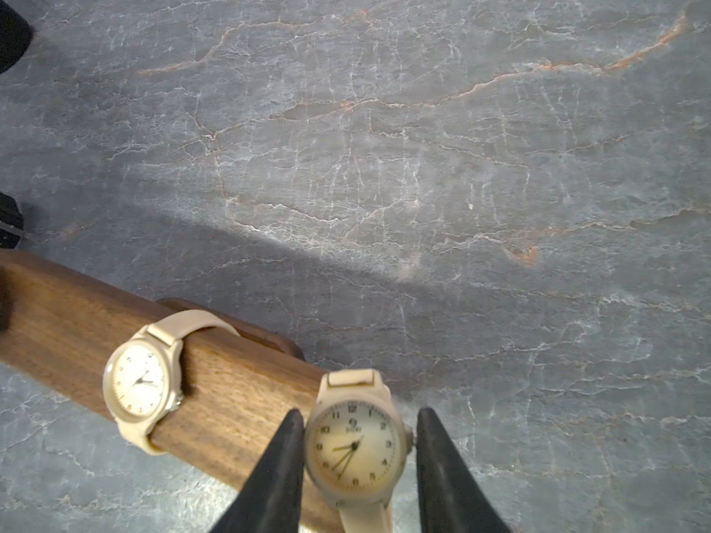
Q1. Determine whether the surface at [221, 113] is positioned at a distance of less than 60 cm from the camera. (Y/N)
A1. Y.

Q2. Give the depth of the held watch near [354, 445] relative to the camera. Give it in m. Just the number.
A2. 0.080

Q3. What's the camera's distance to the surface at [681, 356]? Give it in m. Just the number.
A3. 0.169

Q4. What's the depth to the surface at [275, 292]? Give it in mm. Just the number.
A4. 219

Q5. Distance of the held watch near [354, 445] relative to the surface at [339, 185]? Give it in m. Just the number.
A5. 0.186

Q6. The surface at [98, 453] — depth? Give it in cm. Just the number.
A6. 21.1

